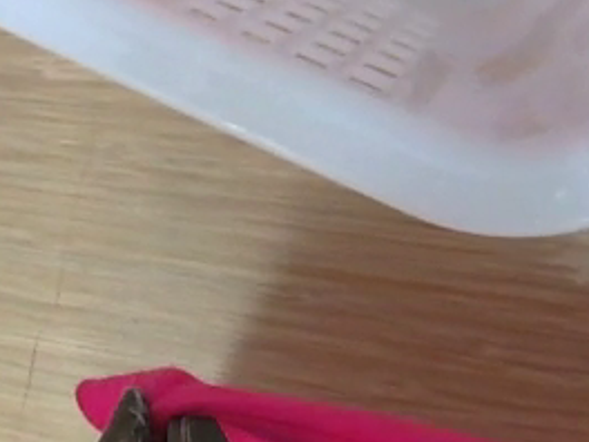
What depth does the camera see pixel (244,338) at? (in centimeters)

25.7 cm.

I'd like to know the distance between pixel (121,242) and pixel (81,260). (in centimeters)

1.5 cm.

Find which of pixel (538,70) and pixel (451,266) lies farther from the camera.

Pixel (451,266).

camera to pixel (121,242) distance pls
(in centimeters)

26.0 cm.

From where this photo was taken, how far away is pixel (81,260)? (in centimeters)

26.3 cm.

